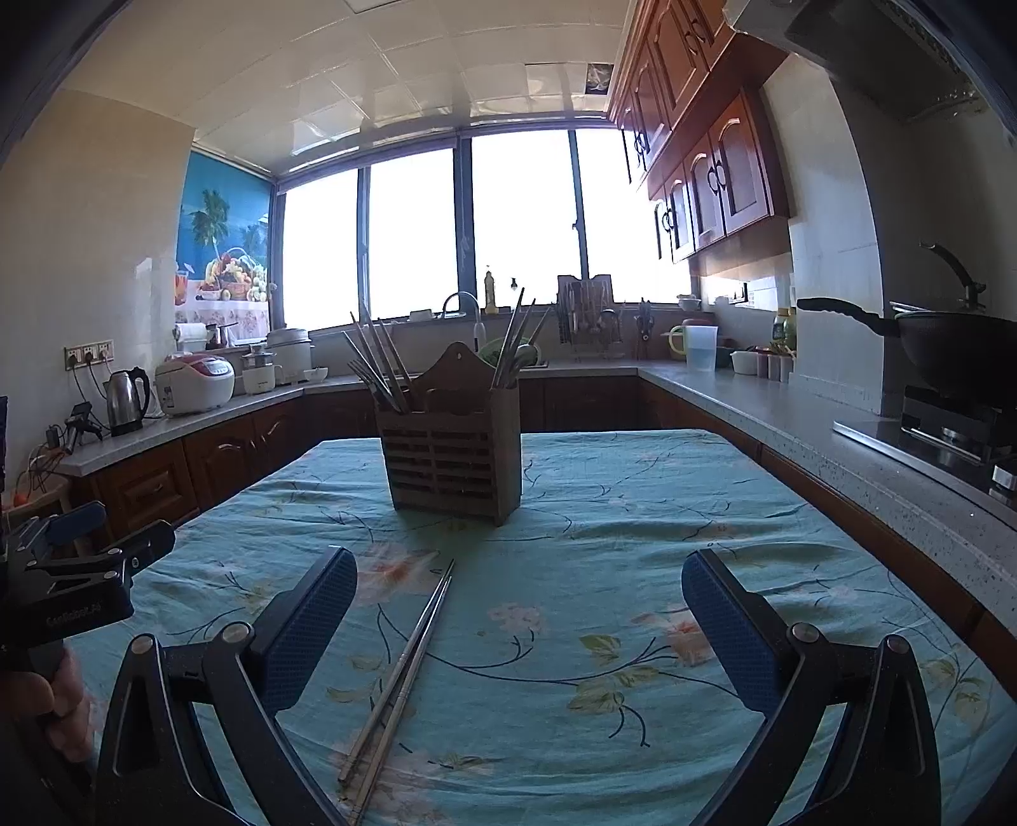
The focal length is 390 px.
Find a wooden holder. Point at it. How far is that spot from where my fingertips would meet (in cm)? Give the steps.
Where the fingertips would meet: at (519, 543), depth ≈ 12.9 cm
Wooden holder: at (453, 457), depth ≈ 38.9 cm
Ahead = object depth - fingertip depth = 38.9 - 12.9 = 26.0 cm
Right of the fingertips ≈ -6.3 cm
Down from the fingertips ≈ -1.5 cm
Total distance = √(ahead² + right² + down²) = √(26.0² + (-6.3)² + (-1.5)²) = 26.8 cm
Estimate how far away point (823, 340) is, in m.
0.671
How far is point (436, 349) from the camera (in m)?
1.963
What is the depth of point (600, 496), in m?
0.435
